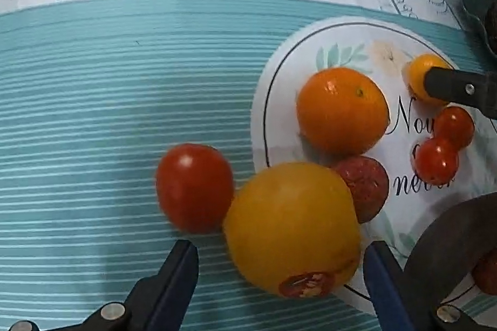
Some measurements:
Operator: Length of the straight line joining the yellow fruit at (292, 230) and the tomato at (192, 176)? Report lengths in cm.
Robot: 4.5 cm
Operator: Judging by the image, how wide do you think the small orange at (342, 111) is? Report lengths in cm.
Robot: 4.3 cm
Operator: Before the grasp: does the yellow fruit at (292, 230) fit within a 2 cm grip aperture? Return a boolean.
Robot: false
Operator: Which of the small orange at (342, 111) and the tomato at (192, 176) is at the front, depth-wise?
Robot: the tomato
